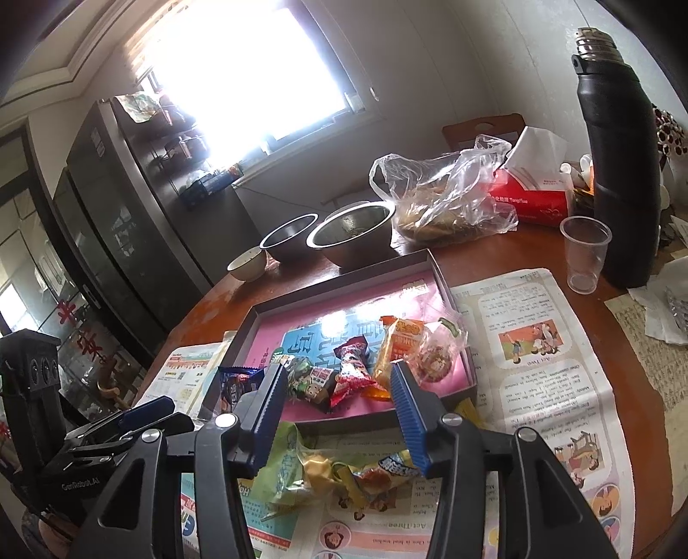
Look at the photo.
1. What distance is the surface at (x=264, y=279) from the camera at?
~62.9cm
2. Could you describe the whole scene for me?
A wooden table partly covered with newspaper holds a tray of colourful wrapped snacks, with more packets lying in front of it. Behind the tray are some bowls, a clear plastic bag and a red package, with a clear cup and a tall black flask to the right. A bright window and a dark refrigerator-like cabinet are in the background, and black gripper parts fill the foreground.
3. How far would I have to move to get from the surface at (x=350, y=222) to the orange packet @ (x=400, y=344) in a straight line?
~35.4cm
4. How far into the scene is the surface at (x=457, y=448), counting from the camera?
~6.1cm
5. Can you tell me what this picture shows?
Black gripper jaws reach toward a dark-rimmed tray of wrapped snacks on a newspaper-covered wooden table.
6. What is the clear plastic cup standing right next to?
The tall black flask
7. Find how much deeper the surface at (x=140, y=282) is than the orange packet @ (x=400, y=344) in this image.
~80.7cm
